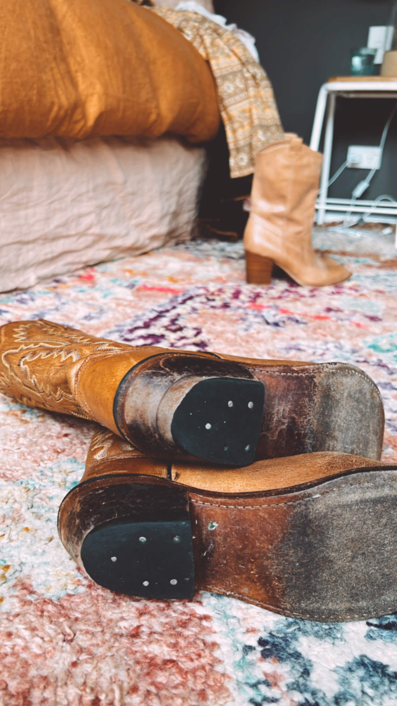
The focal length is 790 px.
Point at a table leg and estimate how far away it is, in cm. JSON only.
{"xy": [327, 159], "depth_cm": 215.0}
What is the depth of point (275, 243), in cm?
140.0
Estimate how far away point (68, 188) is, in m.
1.387
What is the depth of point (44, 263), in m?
1.394
